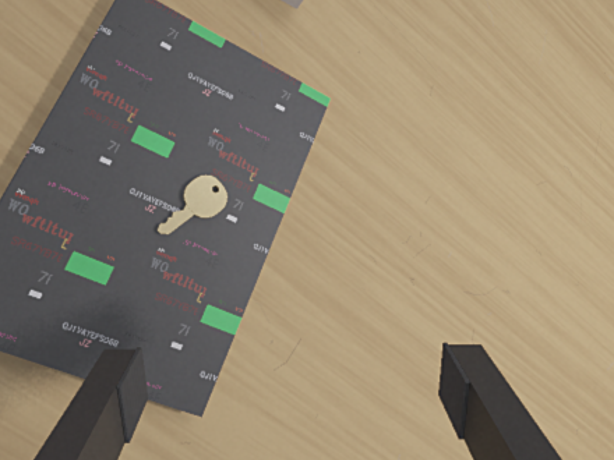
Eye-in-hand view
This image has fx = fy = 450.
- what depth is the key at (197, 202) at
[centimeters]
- 22.8 centimeters
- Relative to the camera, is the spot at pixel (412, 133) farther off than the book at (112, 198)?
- yes
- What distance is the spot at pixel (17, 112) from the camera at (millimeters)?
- 214 millimeters
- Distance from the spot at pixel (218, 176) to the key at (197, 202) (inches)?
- 0.8 inches
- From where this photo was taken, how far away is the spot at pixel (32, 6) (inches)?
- 8.6 inches
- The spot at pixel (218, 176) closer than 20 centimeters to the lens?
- no
